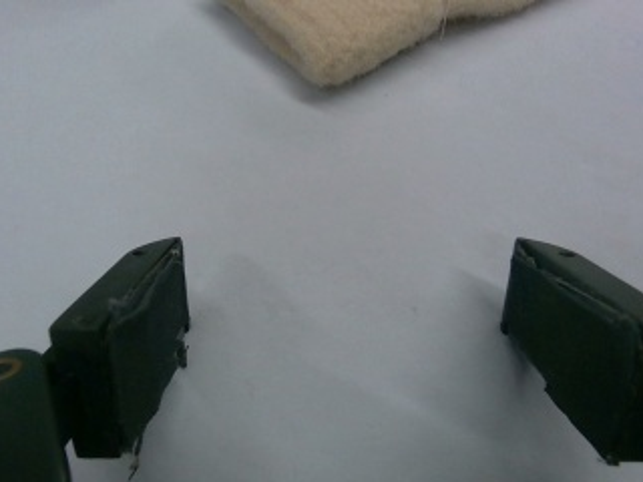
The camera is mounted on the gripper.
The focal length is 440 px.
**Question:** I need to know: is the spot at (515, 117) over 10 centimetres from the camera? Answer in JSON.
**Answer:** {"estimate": true}

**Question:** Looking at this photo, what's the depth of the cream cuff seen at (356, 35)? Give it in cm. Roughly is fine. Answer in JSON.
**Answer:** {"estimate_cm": 13}

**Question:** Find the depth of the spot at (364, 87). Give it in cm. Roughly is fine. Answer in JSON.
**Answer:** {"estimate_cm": 14}

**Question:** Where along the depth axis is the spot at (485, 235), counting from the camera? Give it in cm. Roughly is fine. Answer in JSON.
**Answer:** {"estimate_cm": 12}

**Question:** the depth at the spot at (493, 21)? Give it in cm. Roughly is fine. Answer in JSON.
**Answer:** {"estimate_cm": 16}

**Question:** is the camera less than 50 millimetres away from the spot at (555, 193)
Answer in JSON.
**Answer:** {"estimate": false}

